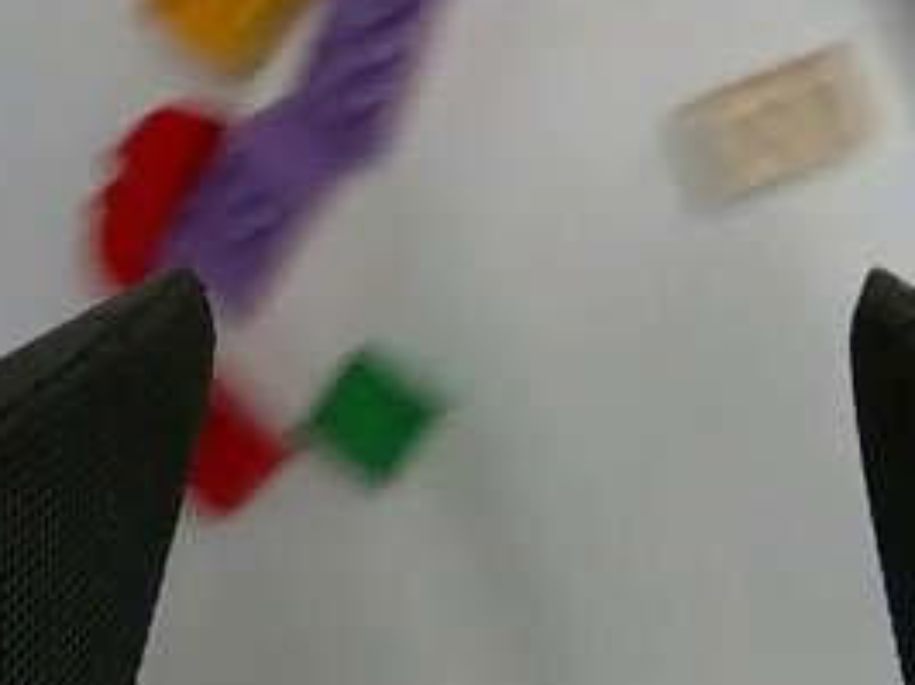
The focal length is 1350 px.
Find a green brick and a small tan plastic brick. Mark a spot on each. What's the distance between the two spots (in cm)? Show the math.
Green brick: pixel (373, 414), depth: about 39.8 cm
Small tan plastic brick: pixel (786, 122), depth: about 41.4 cm
Gap in the image plane: about 15.1 cm
Depth gap = 41.4 - 39.8 = 1.6 cm
Total distance = sqrt(gap in the image plane^2 + depth gap^2) = sqrt(15.1^2 + 1.6^2) = 15.2 cm
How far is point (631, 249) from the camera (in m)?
0.41
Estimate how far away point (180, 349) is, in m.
0.14
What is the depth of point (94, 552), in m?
0.12
